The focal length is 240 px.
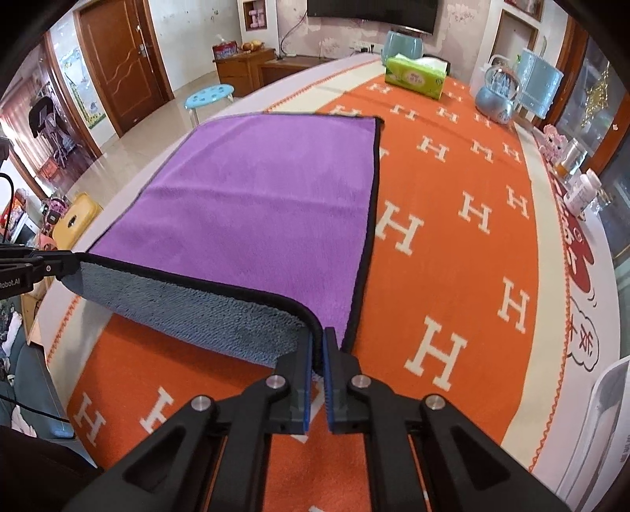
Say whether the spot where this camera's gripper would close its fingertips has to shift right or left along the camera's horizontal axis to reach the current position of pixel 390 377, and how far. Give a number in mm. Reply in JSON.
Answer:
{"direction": "right", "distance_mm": 54}

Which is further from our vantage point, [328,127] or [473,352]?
[328,127]

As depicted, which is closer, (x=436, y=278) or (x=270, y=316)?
(x=270, y=316)

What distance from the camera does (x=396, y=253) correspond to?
0.682 feet

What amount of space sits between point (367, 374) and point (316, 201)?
163 mm

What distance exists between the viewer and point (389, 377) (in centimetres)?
16.0

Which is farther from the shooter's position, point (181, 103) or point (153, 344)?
point (181, 103)

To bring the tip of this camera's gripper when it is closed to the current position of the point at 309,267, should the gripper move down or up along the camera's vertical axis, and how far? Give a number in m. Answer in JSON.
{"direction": "up", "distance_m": 0.039}

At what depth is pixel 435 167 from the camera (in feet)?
0.880

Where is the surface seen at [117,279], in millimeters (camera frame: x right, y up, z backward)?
(-185, -9, -168)

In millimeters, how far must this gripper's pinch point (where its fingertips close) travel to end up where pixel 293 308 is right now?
21

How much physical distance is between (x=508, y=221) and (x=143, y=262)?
426 mm

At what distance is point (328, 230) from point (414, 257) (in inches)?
3.23

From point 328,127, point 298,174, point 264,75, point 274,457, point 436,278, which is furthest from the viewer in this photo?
point 264,75

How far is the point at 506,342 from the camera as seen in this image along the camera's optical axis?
0.547ft

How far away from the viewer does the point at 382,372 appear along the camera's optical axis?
0.162 meters

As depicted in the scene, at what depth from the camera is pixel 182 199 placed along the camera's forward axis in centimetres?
23.4

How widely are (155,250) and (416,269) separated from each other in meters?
0.252

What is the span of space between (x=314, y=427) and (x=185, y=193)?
26.6 cm

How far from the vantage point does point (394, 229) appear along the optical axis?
22.0 centimetres

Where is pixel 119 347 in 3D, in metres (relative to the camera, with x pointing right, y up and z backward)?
(-0.186, -0.073, -0.163)

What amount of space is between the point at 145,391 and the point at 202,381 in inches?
2.41

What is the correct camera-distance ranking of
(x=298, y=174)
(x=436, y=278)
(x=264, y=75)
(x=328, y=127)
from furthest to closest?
(x=264, y=75)
(x=328, y=127)
(x=298, y=174)
(x=436, y=278)

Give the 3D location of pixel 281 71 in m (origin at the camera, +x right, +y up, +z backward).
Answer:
(-0.317, 1.826, -1.629)

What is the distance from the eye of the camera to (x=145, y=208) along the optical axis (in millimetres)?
231

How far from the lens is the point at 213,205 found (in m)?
0.228

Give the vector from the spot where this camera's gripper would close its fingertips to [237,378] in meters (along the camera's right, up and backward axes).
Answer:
(-0.060, -0.044, -0.031)
